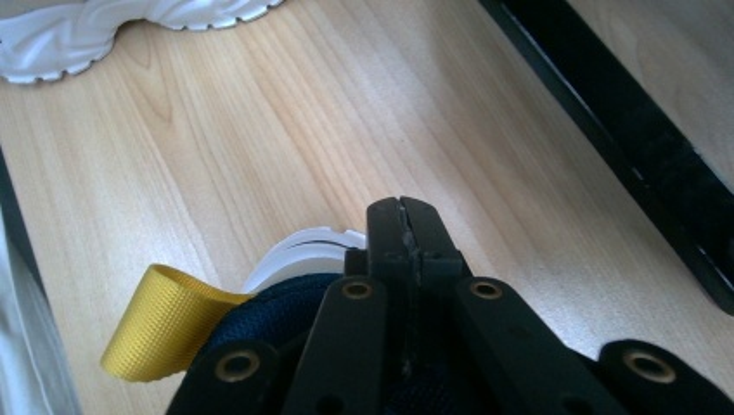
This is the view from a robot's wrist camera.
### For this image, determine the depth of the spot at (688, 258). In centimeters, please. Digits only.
16.2

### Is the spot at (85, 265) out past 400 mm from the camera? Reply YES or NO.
NO

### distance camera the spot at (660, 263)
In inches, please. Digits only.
6.6

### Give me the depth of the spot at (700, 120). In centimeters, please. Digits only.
17.8

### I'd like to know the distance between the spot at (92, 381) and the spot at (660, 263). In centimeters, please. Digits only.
27.7

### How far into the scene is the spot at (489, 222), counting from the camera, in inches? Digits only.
7.1

